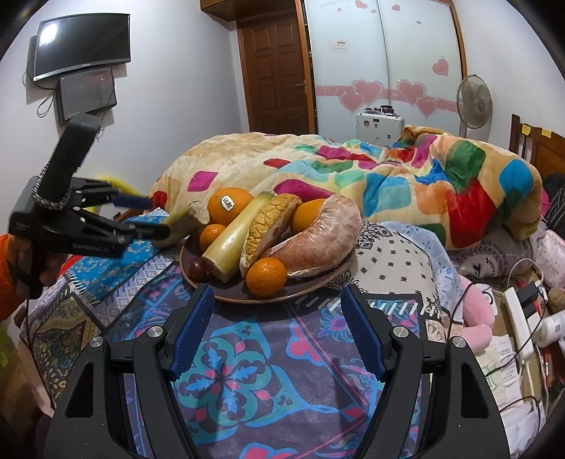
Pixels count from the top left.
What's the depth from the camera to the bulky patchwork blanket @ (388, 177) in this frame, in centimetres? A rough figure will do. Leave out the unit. 50
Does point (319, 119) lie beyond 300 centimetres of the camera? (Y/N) N.
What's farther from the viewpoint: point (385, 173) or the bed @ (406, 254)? point (385, 173)
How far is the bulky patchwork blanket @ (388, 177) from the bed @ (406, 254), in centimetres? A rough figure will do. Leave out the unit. 37
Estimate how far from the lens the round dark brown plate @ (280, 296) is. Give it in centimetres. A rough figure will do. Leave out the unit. 16
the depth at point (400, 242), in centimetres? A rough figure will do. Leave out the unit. 22
